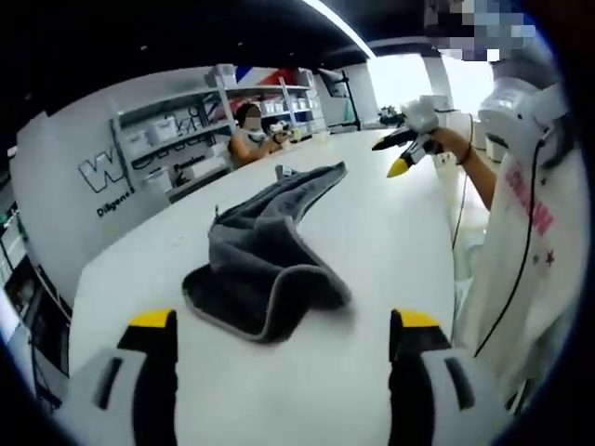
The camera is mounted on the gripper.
farthest of pixel x=383, y=234 and pixel x=375, y=107 - pixel x=375, y=107
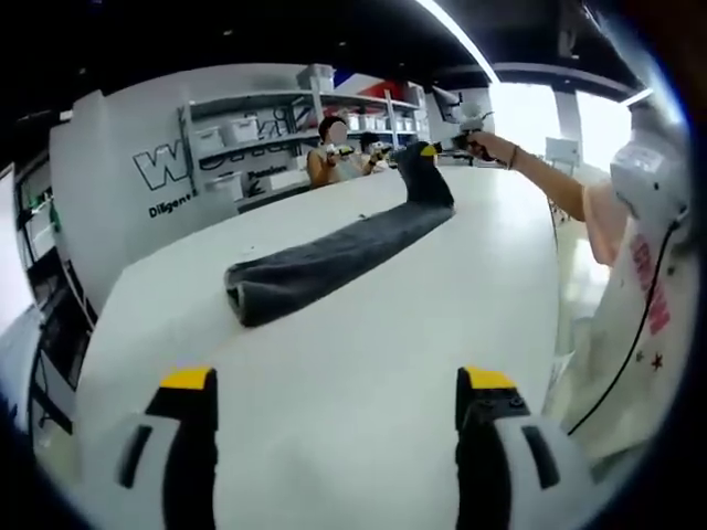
farthest of pixel x=360, y=94 and pixel x=314, y=66 - pixel x=360, y=94
